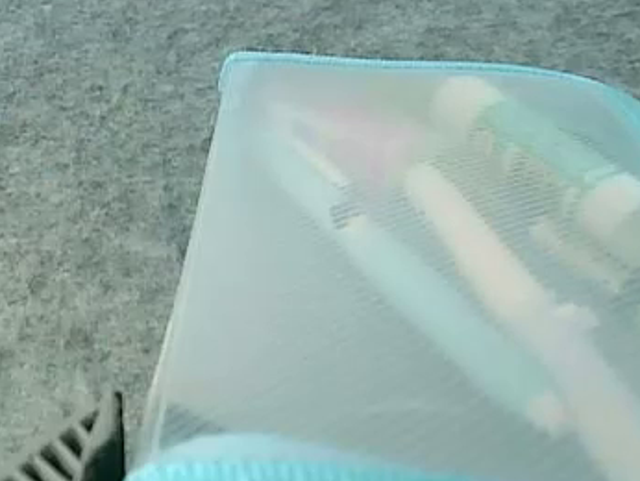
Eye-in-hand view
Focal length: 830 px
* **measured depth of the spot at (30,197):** 10 inches.
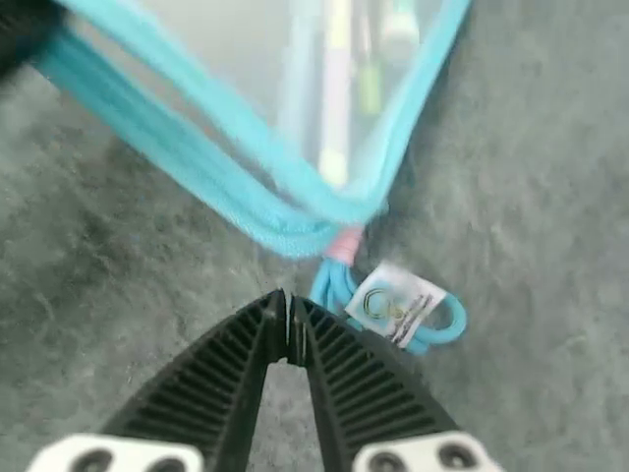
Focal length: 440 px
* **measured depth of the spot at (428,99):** 10 inches.
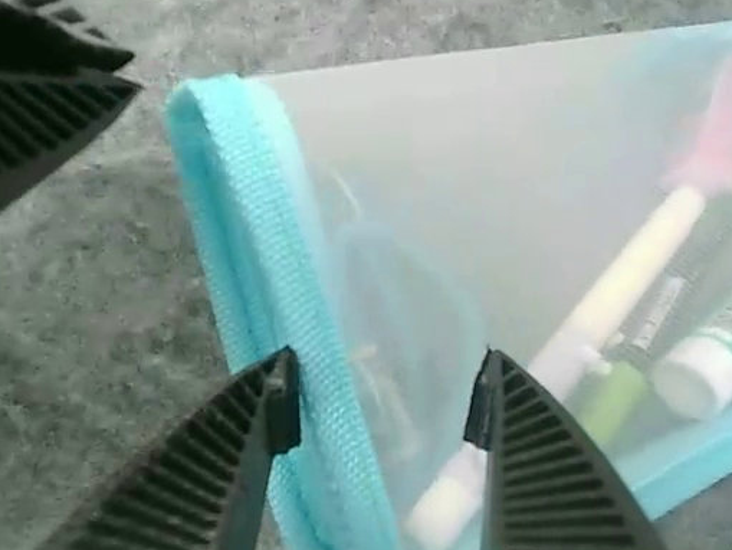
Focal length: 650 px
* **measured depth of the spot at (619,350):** 7 inches.
